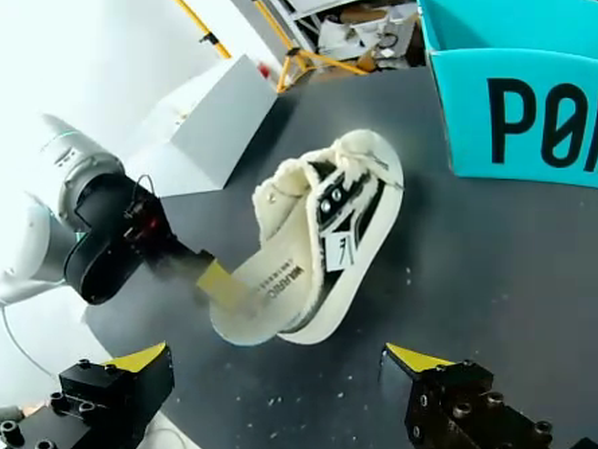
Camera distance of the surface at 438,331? It's about 217 mm away.
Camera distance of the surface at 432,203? It's about 291 mm away.
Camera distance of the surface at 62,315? It's about 1090 mm away.
